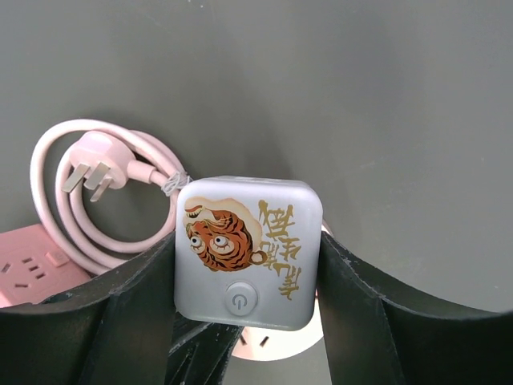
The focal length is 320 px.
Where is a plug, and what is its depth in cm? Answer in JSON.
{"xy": [102, 160], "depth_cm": 18.6}
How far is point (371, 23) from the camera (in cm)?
18.6
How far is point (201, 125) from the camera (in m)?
0.20
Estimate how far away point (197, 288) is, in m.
0.12
